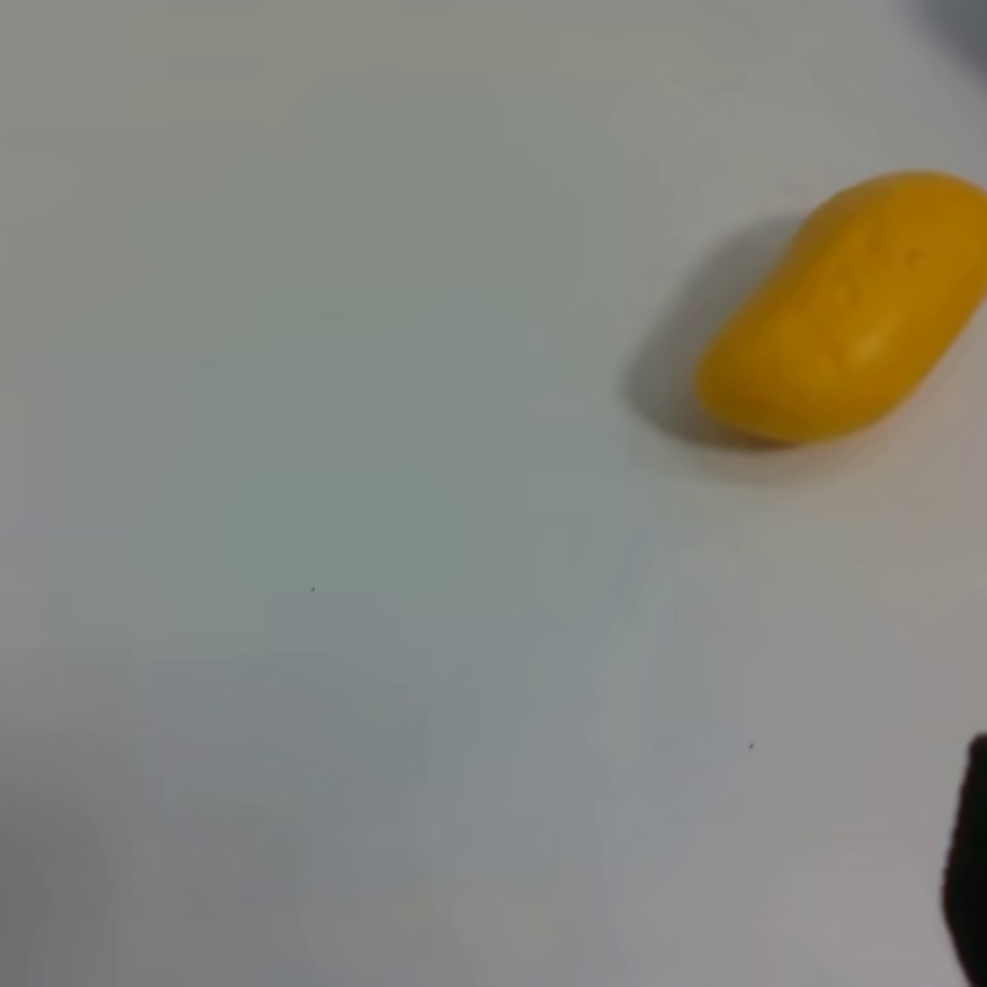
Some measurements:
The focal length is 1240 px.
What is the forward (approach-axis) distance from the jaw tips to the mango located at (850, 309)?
27.4 centimetres.
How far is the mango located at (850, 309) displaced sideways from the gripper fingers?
Right by 13.4 centimetres.
